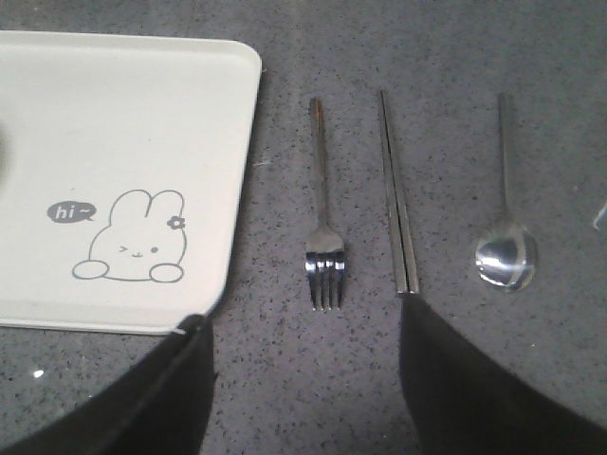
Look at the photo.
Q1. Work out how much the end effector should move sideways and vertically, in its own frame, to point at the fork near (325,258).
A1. Right: 1.1 centimeters and down: 5.6 centimeters

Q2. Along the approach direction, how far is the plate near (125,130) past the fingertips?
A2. 26.1 centimeters

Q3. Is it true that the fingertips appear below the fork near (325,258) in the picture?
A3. Yes

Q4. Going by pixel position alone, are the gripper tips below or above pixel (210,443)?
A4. Above

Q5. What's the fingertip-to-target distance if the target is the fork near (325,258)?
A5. 17.5 centimeters

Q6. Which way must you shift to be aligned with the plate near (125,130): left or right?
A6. Left

